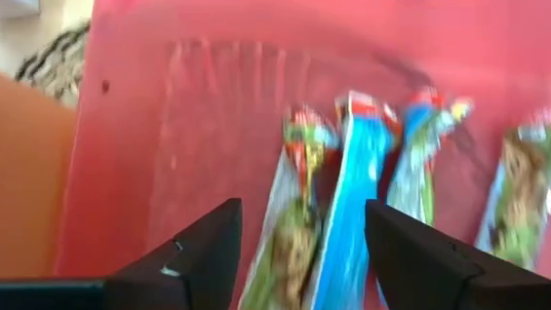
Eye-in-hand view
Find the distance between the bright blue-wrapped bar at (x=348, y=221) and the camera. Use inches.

around 6.8 in

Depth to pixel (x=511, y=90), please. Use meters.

around 0.195 m

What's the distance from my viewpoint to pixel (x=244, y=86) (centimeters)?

around 20.6 cm

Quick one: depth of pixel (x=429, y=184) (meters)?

around 0.171 m

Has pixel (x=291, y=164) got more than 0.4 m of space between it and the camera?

no

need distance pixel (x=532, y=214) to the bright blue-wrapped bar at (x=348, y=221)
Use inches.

around 3.6 in

